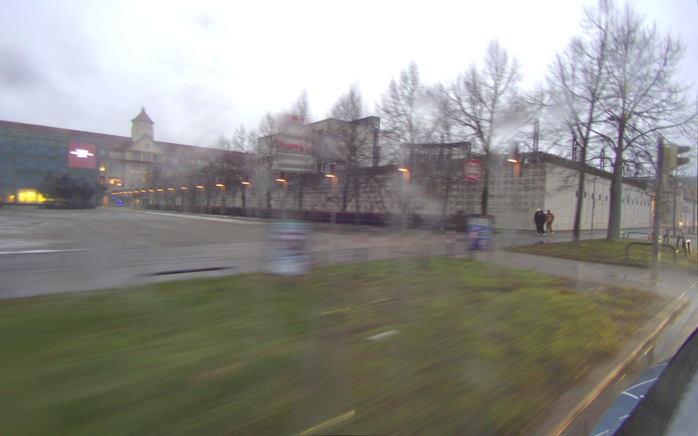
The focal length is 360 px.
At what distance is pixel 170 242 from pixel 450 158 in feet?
49.9

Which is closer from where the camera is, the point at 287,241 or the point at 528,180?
the point at 287,241

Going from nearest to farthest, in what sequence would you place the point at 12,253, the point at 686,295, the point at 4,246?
the point at 686,295, the point at 12,253, the point at 4,246

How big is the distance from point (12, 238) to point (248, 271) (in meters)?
10.6

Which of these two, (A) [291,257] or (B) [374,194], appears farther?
(B) [374,194]

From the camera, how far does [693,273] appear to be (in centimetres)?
951

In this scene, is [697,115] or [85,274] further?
[697,115]

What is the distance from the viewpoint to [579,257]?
11687mm

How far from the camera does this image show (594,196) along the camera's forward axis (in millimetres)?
36608

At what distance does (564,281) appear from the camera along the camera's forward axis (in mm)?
7638

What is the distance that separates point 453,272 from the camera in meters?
8.04

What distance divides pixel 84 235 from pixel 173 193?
44.9 metres

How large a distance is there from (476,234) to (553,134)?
33.4 ft

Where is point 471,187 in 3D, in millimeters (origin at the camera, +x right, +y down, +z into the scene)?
(12057, -2408, 34167)

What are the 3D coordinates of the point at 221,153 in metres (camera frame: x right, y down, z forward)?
(-17.22, -8.18, 50.80)

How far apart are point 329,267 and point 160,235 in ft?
30.9

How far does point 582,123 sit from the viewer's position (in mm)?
15511

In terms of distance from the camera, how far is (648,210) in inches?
2038

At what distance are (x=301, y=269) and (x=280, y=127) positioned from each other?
317cm

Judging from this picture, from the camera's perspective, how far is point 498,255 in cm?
1165

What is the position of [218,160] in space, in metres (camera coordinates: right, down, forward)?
(-20.21, -8.19, 57.82)

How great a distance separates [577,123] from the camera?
14886mm

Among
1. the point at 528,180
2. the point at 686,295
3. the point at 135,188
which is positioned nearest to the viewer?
the point at 686,295
